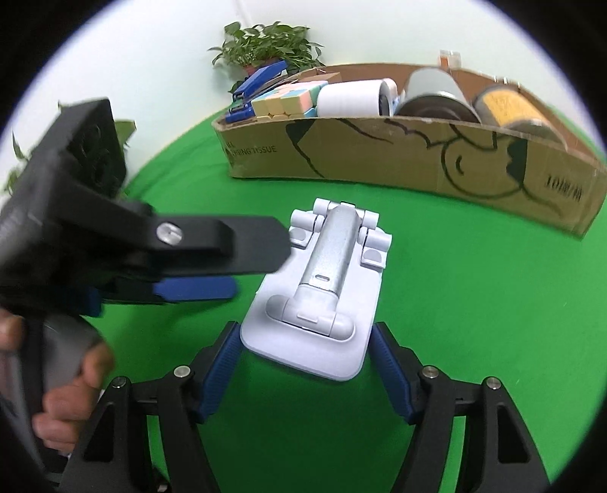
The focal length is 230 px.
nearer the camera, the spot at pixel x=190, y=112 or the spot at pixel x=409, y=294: spot at pixel x=409, y=294
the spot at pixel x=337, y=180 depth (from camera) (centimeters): 20.6
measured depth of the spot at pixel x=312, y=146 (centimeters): 18.7
